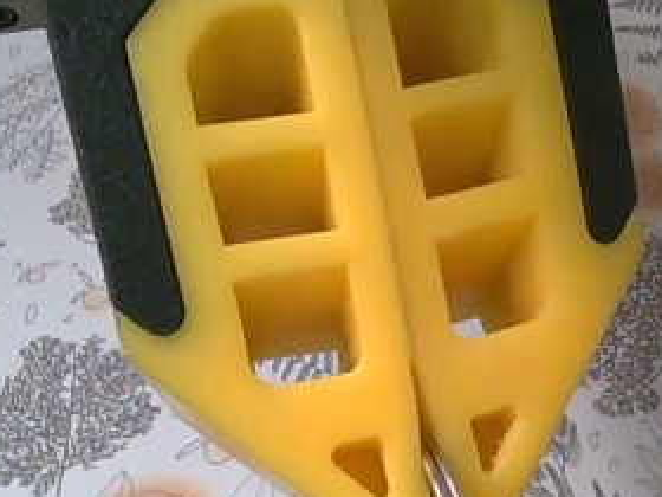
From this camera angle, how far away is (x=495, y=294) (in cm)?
10.2

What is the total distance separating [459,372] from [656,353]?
0.817ft

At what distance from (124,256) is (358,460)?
29 millimetres

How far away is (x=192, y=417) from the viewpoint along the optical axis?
0.089 meters

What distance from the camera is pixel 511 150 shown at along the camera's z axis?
9.1 cm

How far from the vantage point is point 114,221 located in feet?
0.279

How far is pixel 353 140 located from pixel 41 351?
0.903 ft

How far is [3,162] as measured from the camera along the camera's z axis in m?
0.396

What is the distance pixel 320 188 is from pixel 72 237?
0.293 m

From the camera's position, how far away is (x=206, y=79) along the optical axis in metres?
0.089

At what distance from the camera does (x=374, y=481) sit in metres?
0.091

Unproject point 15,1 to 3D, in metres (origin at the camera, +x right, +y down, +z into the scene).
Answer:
(-0.039, -0.031, 0.122)

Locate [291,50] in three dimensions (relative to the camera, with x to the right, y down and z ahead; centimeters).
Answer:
(-0.3, -1.9, 8.9)

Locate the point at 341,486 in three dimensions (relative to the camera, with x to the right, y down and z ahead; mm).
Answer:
(1, 22, 87)

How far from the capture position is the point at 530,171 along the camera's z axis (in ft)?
0.292

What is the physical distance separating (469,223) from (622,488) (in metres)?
0.227

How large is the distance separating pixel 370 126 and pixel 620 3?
388 mm

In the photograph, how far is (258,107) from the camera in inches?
3.80
